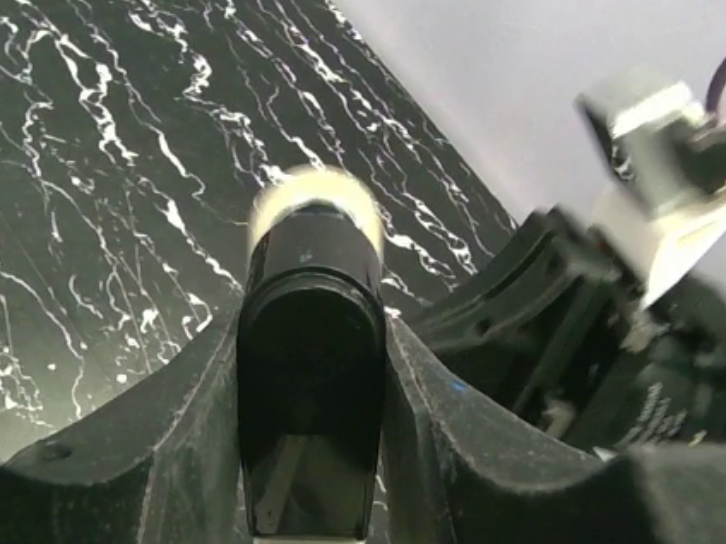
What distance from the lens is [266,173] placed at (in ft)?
2.12

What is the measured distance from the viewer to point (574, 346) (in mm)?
239

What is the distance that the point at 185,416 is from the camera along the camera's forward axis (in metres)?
0.09

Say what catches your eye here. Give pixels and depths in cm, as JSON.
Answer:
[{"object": "stapler", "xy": [310, 399], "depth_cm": 12.5}]

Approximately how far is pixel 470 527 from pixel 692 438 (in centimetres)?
21.7

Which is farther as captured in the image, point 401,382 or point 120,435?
point 401,382

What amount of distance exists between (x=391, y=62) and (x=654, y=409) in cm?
68.6

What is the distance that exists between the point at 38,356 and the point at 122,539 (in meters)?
0.45

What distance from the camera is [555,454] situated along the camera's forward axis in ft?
0.25

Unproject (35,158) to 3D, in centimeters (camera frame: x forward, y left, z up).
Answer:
(52.5, 26.7, 9.3)

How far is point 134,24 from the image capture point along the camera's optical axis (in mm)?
654

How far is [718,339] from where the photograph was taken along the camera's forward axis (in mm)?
255

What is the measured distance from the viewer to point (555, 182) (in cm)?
80.3

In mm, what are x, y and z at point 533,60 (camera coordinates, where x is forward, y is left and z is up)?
(765, -193, 240)

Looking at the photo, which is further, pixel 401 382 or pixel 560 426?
pixel 560 426

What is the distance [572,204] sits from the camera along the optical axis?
0.80 m

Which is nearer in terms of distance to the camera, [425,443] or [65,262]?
[425,443]

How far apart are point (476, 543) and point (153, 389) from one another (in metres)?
0.05
